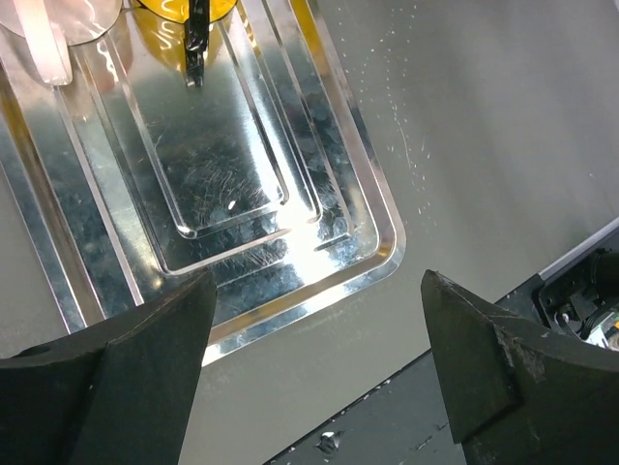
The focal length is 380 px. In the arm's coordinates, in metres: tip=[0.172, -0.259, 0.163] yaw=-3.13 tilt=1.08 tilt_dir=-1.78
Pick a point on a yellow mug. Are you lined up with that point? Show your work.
Yellow mug: pixel (177, 14)
Spot straight below the gripper: (247, 289)
Error right in the picture ≈ -0.062 m
Error up in the picture ≈ 0.209 m
Picture right, in the arm's axes = (cos(yaw), sin(yaw)) = (cos(-3.13), sin(-3.13)) = (-1.000, -0.012)
Picture up, in the arm's axes = (-sin(yaw), cos(yaw)) = (0.012, -1.000)
Move = error right × picture right + error up × picture up = -0.062 × (-1.000, -0.012) + 0.209 × (0.012, -1.000) = (0.065, -0.208) m
New position = tip + move = (0.172, -0.259) + (0.065, -0.208) = (0.237, -0.467) m
Distance to move = √(0.065² + (-0.208)²) = 0.218 m
Lined up (within 0.02 m)? 0.218 ≥ 0.02, so no
